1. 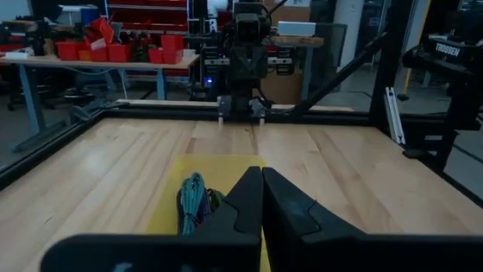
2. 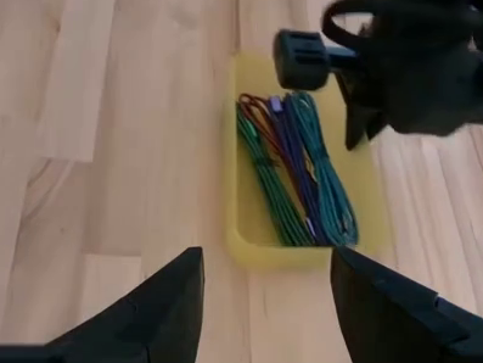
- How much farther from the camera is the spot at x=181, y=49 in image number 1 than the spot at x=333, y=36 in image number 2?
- 204.1cm.
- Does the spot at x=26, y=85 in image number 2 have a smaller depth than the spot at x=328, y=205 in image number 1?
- Yes.
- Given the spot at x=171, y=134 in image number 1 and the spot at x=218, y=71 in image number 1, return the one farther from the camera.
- The spot at x=171, y=134 in image number 1.
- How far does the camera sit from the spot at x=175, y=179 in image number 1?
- 46.8cm.
